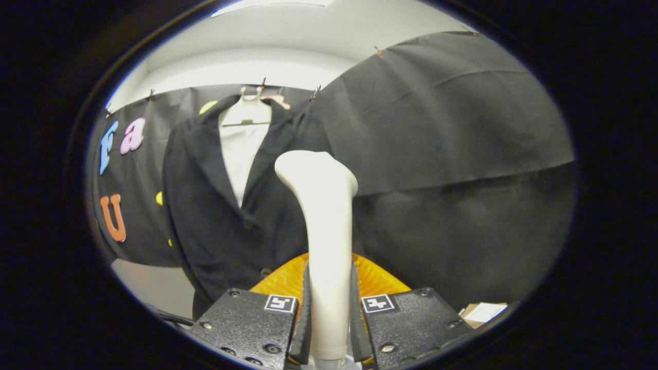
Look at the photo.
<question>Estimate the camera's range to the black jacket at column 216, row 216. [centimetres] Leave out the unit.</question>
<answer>22.6</answer>
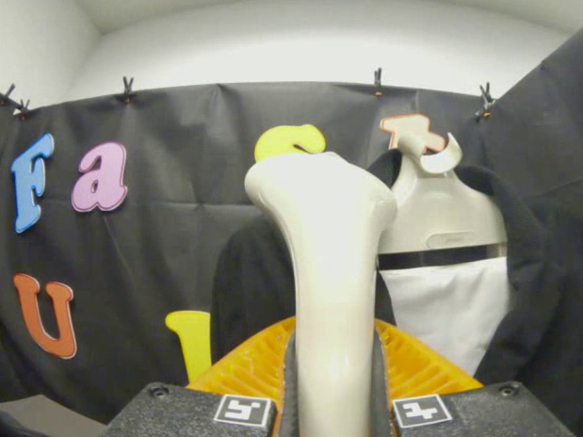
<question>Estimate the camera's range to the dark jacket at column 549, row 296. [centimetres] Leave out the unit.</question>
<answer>17.3</answer>
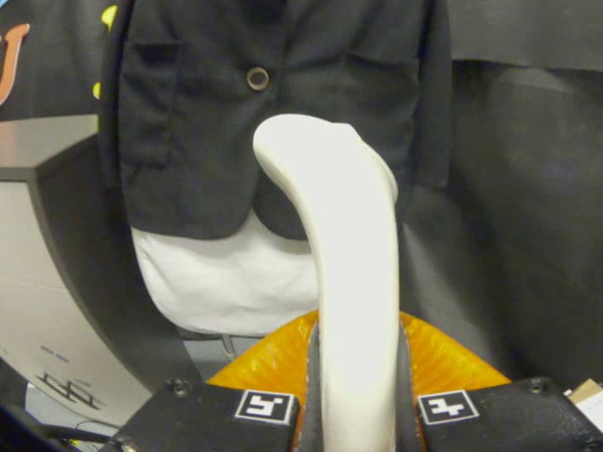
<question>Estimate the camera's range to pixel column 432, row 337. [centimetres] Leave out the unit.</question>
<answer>11.1</answer>
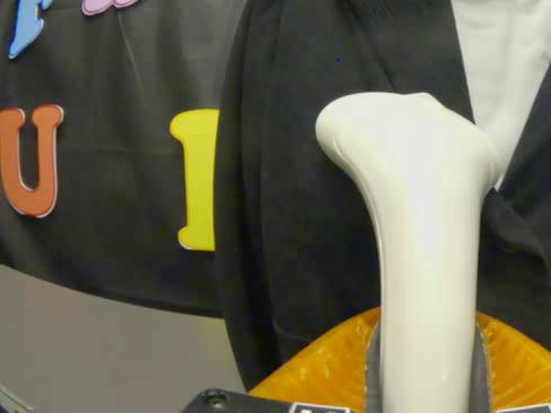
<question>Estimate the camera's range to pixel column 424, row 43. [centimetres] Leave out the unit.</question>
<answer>19.1</answer>
